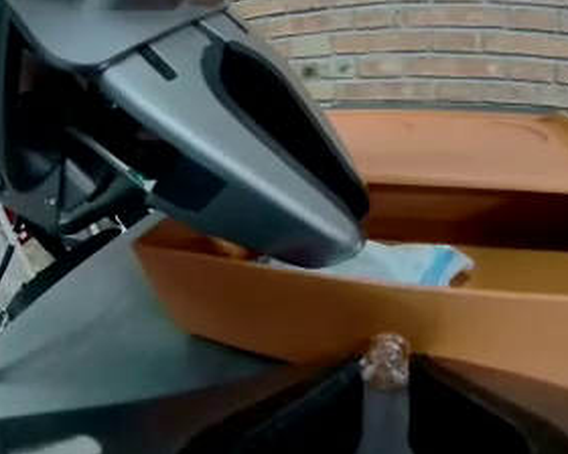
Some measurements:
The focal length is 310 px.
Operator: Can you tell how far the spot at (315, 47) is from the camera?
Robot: approximately 28.8 inches
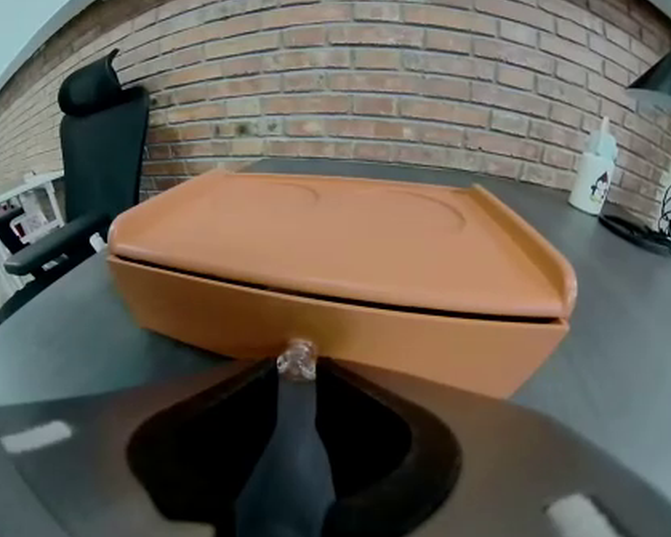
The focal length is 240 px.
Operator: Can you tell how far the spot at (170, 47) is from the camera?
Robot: approximately 18.1 inches
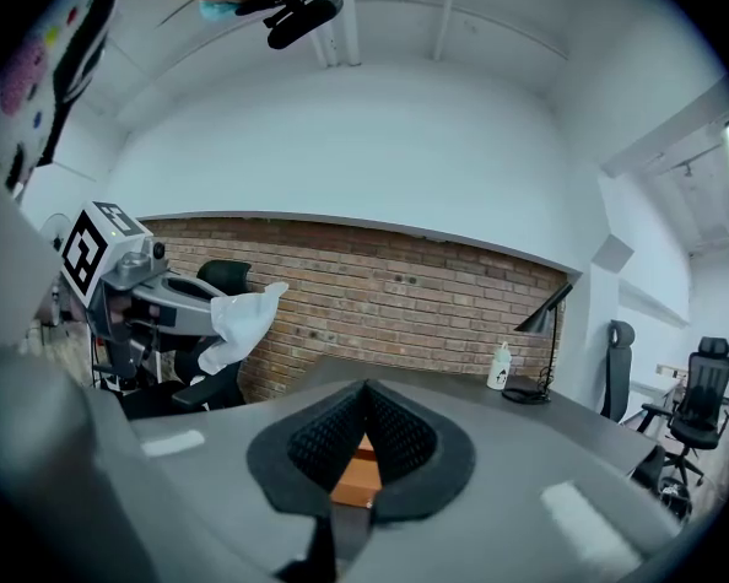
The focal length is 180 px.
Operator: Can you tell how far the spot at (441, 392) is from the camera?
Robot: approximately 26.5 inches
